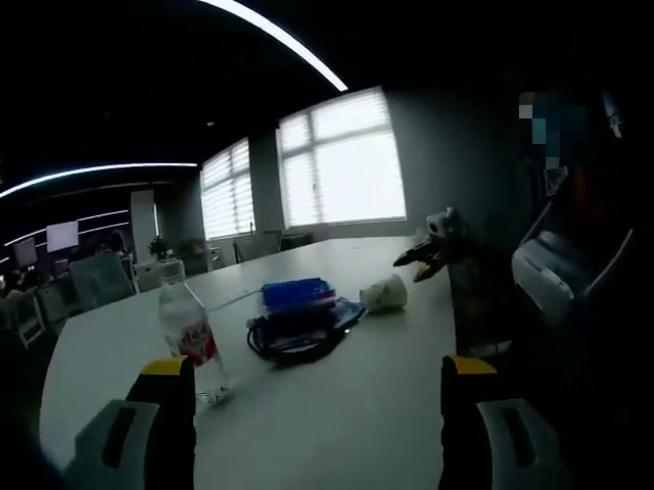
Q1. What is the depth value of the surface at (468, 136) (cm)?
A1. About 168.8 cm from the camera.

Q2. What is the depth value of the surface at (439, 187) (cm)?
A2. About 203.6 cm from the camera.

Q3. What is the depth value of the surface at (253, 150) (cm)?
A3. About 314.4 cm from the camera.

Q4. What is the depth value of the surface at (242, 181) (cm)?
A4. About 345.2 cm from the camera.

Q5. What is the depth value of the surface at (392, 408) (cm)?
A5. About 18.4 cm from the camera.

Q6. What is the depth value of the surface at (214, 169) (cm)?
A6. About 380.3 cm from the camera.

